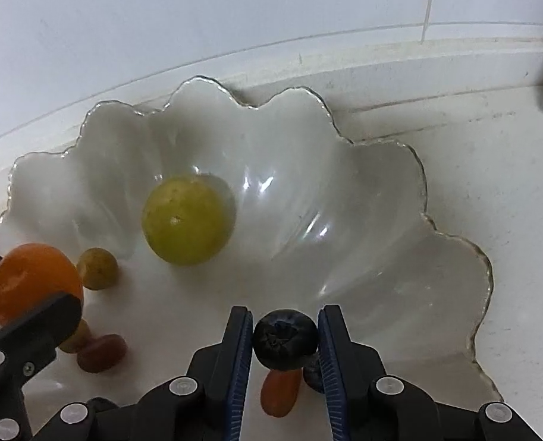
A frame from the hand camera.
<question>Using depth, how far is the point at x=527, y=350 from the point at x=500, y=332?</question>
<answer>2.2 centimetres</answer>
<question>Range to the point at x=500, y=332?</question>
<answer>17.5 centimetres</answer>
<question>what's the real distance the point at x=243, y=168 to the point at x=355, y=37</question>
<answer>12.2 centimetres</answer>
